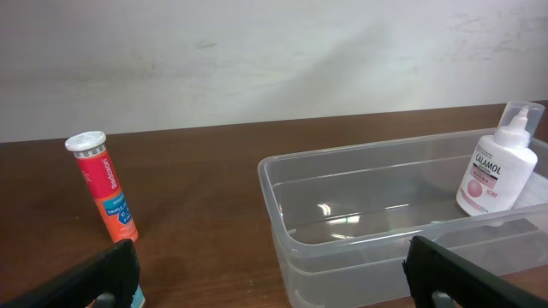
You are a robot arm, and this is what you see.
If I rotate the picture 270 degrees clockwise, is the gripper above or below the small bottle near (503,162)?
1. above
2. below

2. below

Say the small bottle near (503,162) is blown leftward. Does it drift toward the middle or the edge of the image?
1. the middle
2. the edge

1. the middle

